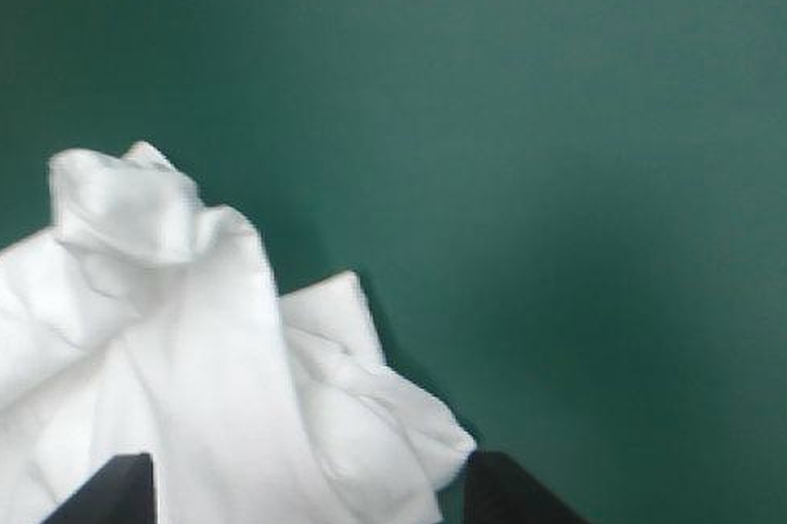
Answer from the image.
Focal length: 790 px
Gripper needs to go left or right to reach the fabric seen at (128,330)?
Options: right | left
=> left
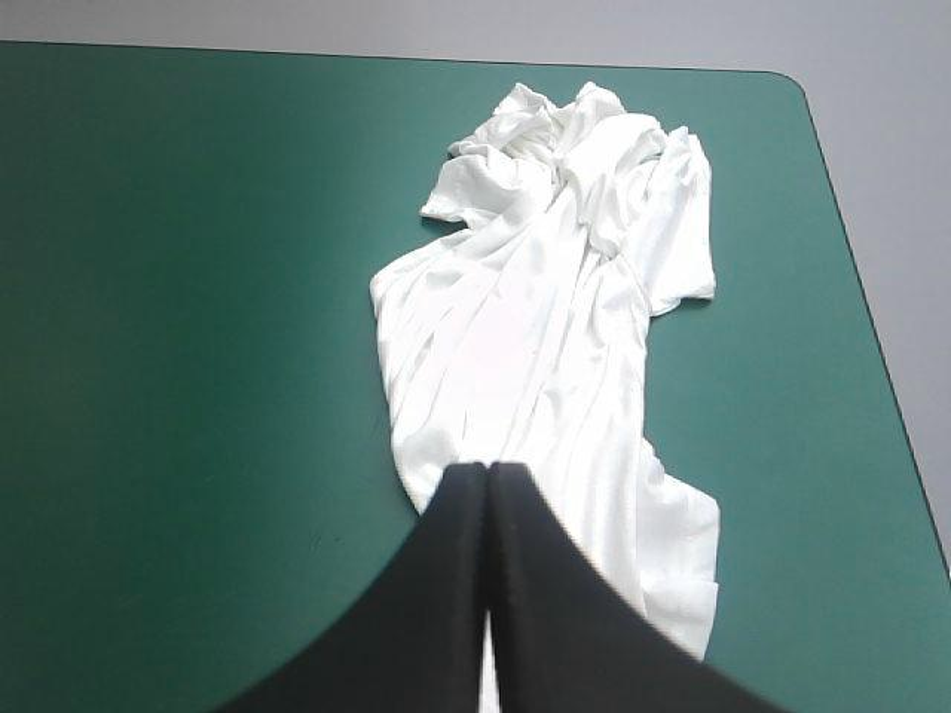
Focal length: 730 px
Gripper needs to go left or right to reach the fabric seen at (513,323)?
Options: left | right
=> right
